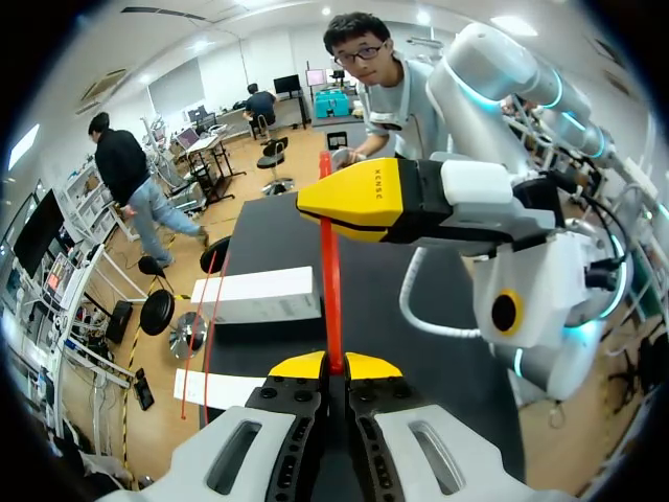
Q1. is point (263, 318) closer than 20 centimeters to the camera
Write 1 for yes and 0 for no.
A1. 0

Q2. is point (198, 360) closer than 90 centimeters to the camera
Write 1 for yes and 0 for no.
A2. 0

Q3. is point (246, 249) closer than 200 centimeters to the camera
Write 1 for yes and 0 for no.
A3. 1

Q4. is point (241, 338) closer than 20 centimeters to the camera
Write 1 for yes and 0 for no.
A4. 0

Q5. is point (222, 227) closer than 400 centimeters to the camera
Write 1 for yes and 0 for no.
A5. 1

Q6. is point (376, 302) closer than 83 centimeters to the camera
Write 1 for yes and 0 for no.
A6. 1

